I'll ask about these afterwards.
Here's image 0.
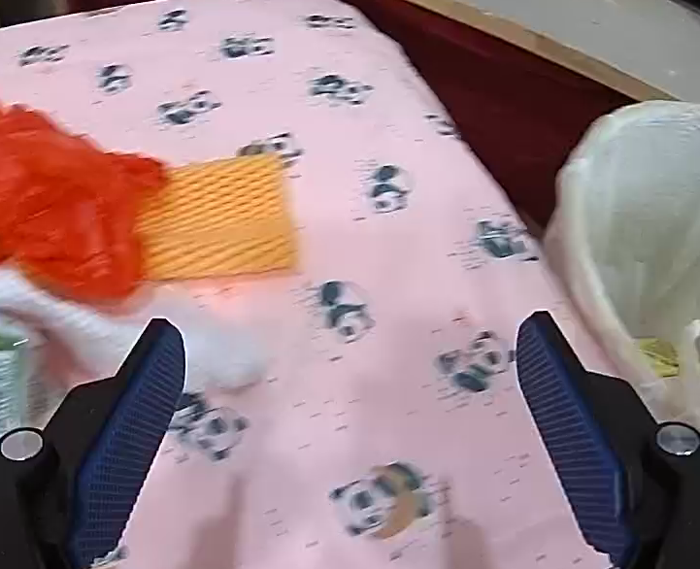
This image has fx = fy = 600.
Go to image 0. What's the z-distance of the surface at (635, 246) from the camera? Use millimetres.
452 millimetres.
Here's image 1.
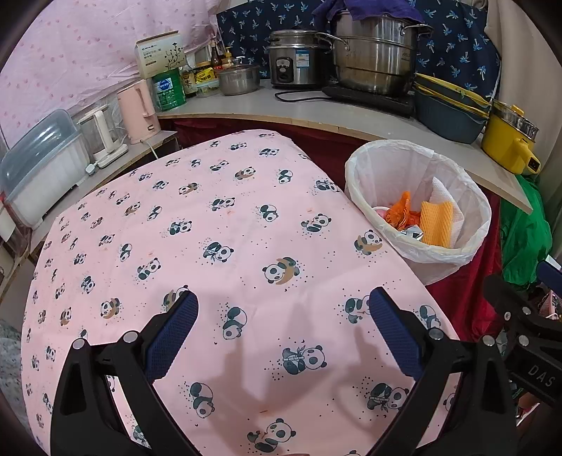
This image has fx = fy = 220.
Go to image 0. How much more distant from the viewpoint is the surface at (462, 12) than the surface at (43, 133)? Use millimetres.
202 millimetres.
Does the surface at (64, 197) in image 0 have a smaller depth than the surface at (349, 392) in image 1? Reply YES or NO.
NO.
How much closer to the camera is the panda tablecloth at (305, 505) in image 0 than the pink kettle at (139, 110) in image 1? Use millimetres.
376 millimetres.
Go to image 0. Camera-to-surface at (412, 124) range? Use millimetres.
345 millimetres.
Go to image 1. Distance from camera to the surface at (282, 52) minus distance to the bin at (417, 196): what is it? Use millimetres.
212 millimetres.
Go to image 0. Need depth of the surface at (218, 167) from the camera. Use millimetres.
286 millimetres.
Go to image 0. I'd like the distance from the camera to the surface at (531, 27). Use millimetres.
398 millimetres.
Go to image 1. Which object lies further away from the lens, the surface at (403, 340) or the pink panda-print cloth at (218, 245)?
The pink panda-print cloth at (218, 245).
